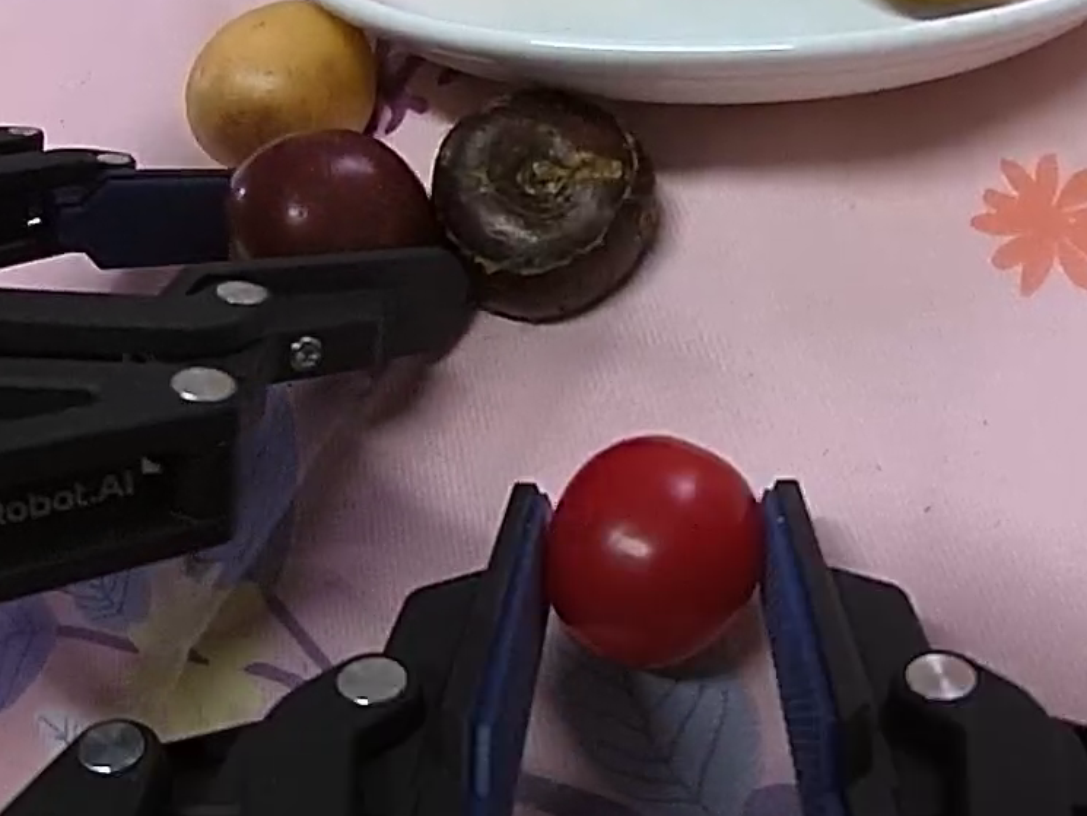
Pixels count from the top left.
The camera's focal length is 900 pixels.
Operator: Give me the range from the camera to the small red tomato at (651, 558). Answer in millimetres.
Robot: About 106 mm.
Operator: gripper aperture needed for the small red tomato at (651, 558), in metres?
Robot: About 0.028 m.
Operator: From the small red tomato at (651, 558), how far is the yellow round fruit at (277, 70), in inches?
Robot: About 5.1 in.
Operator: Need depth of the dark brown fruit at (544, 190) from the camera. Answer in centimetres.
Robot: About 15.6 cm.
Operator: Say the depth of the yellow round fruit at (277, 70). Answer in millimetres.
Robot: About 174 mm.
